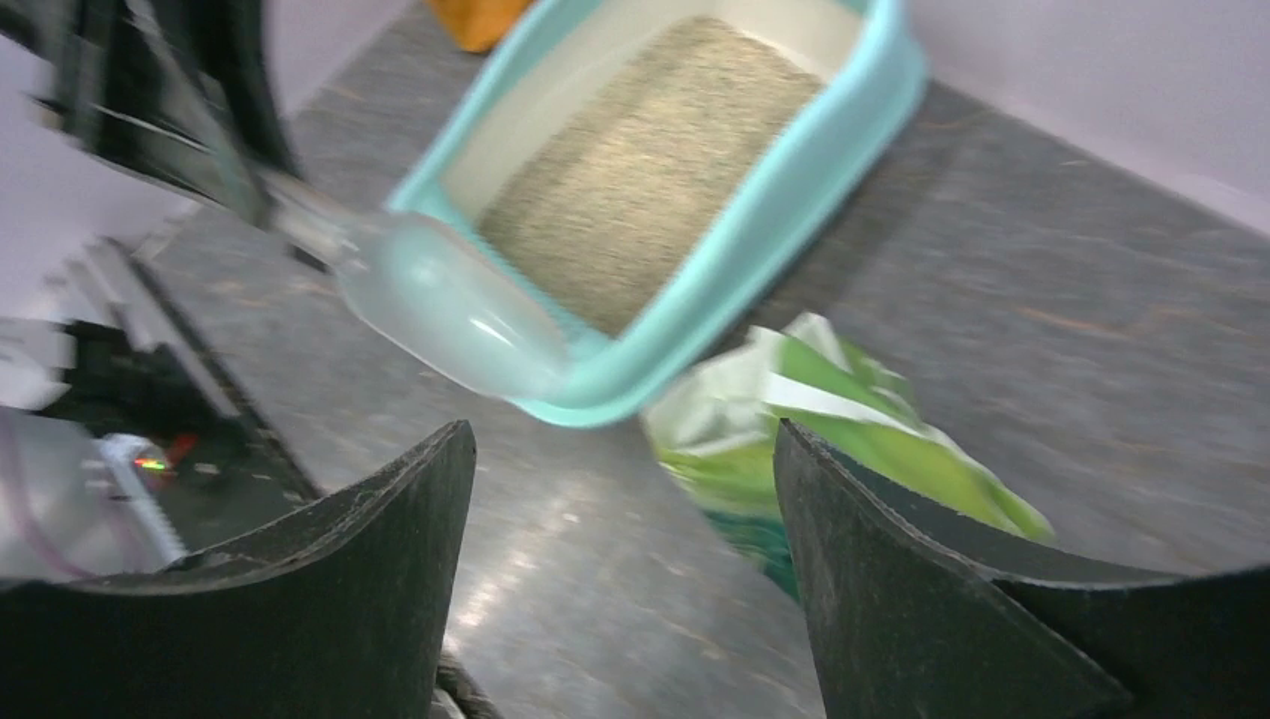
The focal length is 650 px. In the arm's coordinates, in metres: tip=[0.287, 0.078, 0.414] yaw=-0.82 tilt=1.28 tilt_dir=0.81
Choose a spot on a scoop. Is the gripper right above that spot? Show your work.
Scoop: at (426, 288)
Where the gripper would land: (725, 572)
Offset right in the picture ≈ -0.108 m
Offset up in the picture ≈ 0.100 m
Picture right, in the arm's axes = (cos(yaw), sin(yaw)) = (cos(-0.82), sin(-0.82)) = (0.682, -0.731)
Picture up, in the arm's axes = (-sin(yaw), cos(yaw)) = (0.731, 0.682)
Move = offset right × picture right + offset up × picture up = -0.108 × (0.682, -0.731) + 0.100 × (0.731, 0.682) = (-0.001, 0.147) m
Target = tip + move = (0.287, 0.078) + (-0.001, 0.147) = (0.286, 0.225) m
Distance to move = √((-0.001)² + 0.147²) = 0.147 m
Lined up (within 0.02 m)? 0.147 ≥ 0.02, so no
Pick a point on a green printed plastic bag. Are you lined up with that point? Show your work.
Green printed plastic bag: at (800, 375)
Where the gripper would land: (725, 572)
Offset right in the picture ≈ 0.052 m
Offset up in the picture ≈ 0.057 m
Picture right, in the arm's axes = (cos(yaw), sin(yaw)) = (cos(-0.82), sin(-0.82)) = (0.682, -0.731)
Picture up, in the arm's axes = (-sin(yaw), cos(yaw)) = (0.731, 0.682)
Move = offset right × picture right + offset up × picture up = 0.052 × (0.682, -0.731) + 0.057 × (0.731, 0.682) = (0.077, 0.001) m
Target = tip + move = (0.287, 0.078) + (0.077, 0.001) = (0.364, 0.079) m
Distance to move = √(0.077² + 0.001²) = 0.077 m
Lined up (within 0.02 m)? 0.077 ≥ 0.02, so no
